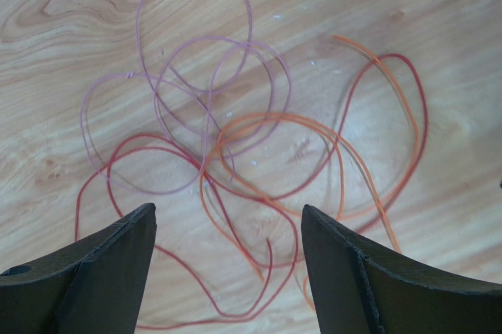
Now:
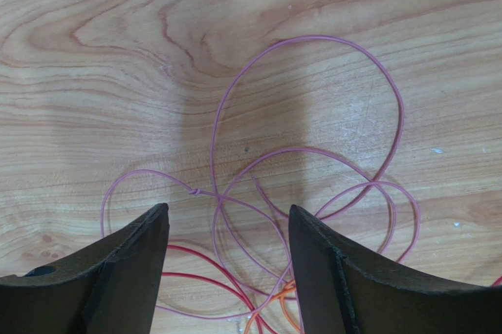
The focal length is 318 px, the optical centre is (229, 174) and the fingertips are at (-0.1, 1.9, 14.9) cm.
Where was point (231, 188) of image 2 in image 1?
[162, 81]
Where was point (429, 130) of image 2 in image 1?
[267, 5]
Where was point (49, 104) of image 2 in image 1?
[36, 60]
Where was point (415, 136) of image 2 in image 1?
[260, 11]
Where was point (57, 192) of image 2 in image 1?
[51, 122]
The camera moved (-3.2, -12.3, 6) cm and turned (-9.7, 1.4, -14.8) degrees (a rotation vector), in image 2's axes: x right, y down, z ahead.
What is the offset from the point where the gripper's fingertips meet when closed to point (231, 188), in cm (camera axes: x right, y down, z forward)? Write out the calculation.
In image 1: (162, 81)
Lens distortion: small
With the camera's turn undone = (162, 81) rotated by (9.7, -1.4, 14.8) degrees = (184, 2)
Disparity in y = 2 - 188 = -186 px
Pixels from centre = 2 - 174 = -172 px
Depth = (focal length * move down - pixels from centre * move ahead) / disparity = (318 * (-12.3) - (-172) * 6) / (-186) = (-3911.4 - (-1032)) / (-186) = -2879.4 / (-186) = 15.5 cm
Right of the camera = (x - centre x) * depth / focal length = (231 - 229) * 15.5 / 318 = 0.1 cm
Down from the camera = (y - centre y) * depth / focal length = (188 - 174) * 15.5 / 318 = 0.7 cm
From the fingertips = (right, down, depth) - fingertips = (0.1, 0.7, 15.5) - (-0.1, 1.9, 14.9) = (0.2, -1.2, 0.6) cm
If I closed now, would that point be between the fingertips? maybe
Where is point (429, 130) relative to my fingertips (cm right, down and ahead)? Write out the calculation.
In image 1: (267, 5)
Lens distortion: small
With the camera's turn undone = (267, 5) rotated by (9.7, -1.4, 14.8) degrees = (317, -53)
Disparity in y = -53 - 130 = -183 px
Pixels from centre = -53 - 174 = -227 px
Depth = (focal length * move down - pixels from centre * move ahead) / disparity = (318 * (-12.3) - (-227) * 6) / (-183) = (-3911.4 - (-1362)) / (-183) = -2549.4 / (-183) = 13.9 cm
Right of the camera = (x - centre x) * depth / focal length = (429 - 229) * 13.9 / 318 = 8.7 cm
Down from the camera = (y - centre y) * depth / focal length = (130 - 174) * 13.9 / 318 = -1.9 cm
From the fingertips = (right, down, depth) - fingertips = (8.7, -1.9, 13.9) - (-0.1, 1.9, 14.9) = (8.8, -3.8, -1.0) cm
If I closed now, would that point be between the fingertips? no
